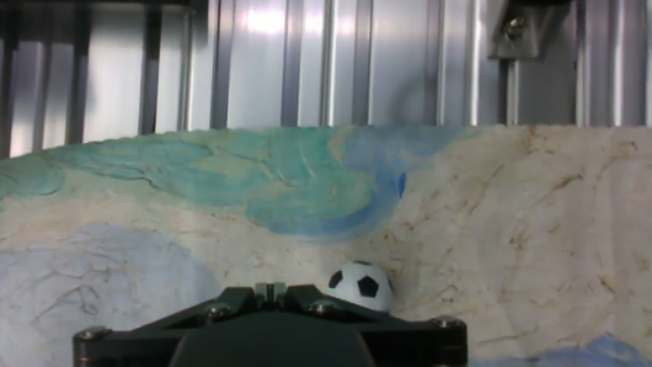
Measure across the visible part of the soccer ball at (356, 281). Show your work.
Real size ~ 3.0 cm
Opposite edges: (334, 274), (392, 293)
Size in the image = sqrt((392 - 334)**2 + (293 - 274)**2) = 61 px
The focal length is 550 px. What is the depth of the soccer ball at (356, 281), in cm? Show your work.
Distance = focal length * real size / size in the image = 550 * 3.0 / 61 = 27.0 cm
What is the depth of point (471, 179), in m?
0.303
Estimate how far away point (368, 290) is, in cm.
26.9
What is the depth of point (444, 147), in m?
0.304
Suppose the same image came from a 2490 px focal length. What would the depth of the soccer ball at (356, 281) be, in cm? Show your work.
Distance = focal length * real size / size in the image = 2490 * 3.0 / 61 = 122.5 cm
